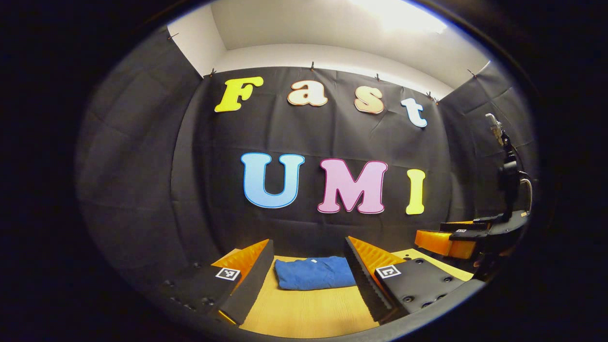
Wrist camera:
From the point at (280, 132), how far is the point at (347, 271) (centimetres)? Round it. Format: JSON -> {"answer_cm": 89}
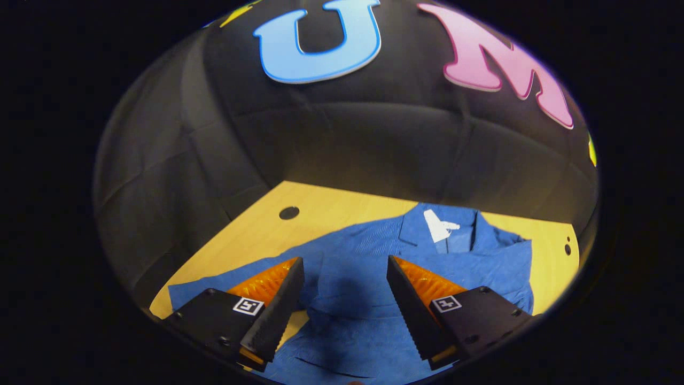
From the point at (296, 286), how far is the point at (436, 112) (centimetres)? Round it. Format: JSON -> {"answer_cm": 36}
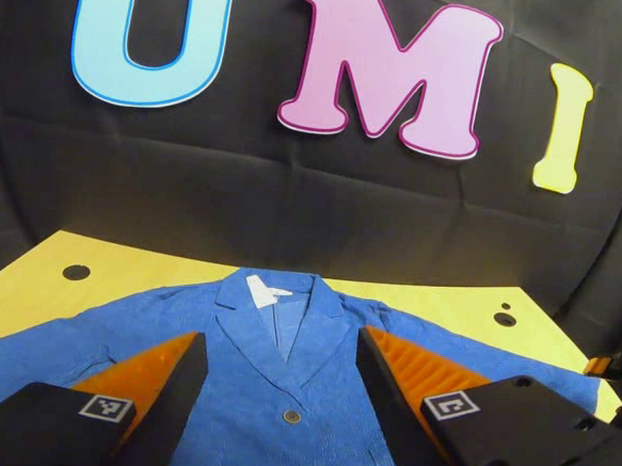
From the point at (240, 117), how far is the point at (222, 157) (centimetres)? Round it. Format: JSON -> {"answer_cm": 8}
